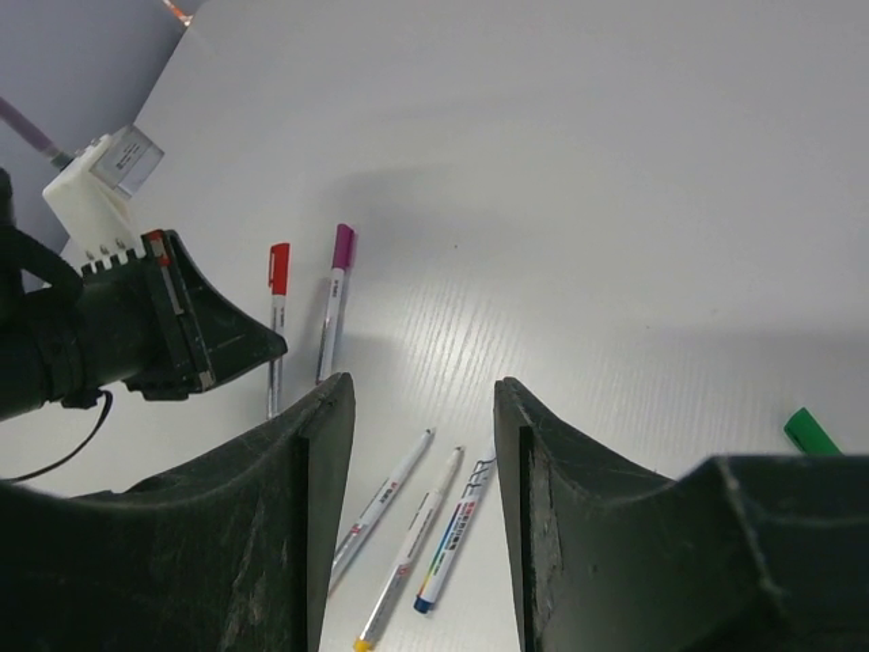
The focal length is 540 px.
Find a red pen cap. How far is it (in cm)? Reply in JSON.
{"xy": [279, 261], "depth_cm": 43.9}
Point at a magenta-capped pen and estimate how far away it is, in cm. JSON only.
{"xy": [345, 237], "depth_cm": 43.3}
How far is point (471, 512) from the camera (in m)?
0.315
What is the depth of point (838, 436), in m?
0.263
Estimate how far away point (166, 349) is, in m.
0.304
